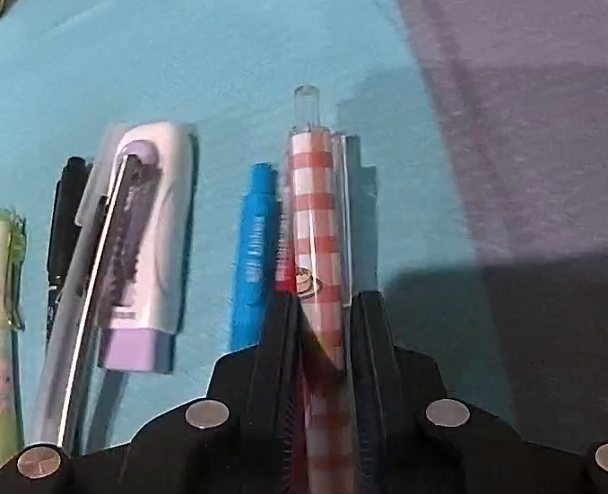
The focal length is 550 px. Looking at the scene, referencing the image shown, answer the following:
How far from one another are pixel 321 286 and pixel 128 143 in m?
0.085

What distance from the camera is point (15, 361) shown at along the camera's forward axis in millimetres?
175

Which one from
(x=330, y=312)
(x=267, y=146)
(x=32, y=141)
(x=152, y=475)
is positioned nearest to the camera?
(x=152, y=475)

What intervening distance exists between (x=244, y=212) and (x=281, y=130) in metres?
0.030

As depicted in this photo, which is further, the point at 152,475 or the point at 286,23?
the point at 286,23

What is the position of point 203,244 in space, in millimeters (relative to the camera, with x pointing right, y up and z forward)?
(-30, 0, 163)

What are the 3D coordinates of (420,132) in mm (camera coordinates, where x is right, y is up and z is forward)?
(33, 32, 151)

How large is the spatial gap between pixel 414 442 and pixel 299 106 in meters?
0.113

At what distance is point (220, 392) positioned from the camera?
0.091 m

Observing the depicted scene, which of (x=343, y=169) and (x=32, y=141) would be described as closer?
(x=343, y=169)

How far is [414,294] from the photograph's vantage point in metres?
0.138

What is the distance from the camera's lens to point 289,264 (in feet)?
0.472

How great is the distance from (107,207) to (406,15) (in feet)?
0.359

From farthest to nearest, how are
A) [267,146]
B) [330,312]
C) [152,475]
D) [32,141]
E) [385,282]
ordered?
[32,141] > [267,146] > [385,282] > [330,312] > [152,475]

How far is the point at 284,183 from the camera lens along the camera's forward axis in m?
0.159

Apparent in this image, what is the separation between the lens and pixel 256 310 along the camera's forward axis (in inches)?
5.68

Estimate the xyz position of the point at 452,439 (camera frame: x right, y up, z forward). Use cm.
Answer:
(2.1, -2.9, 7.5)

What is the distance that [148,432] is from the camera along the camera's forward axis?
7.8 cm

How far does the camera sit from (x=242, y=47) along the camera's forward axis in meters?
0.181

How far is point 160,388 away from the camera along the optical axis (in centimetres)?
15.4

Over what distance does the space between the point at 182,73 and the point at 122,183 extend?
57mm

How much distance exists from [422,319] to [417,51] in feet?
0.265

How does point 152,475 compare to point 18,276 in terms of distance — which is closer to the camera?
point 152,475
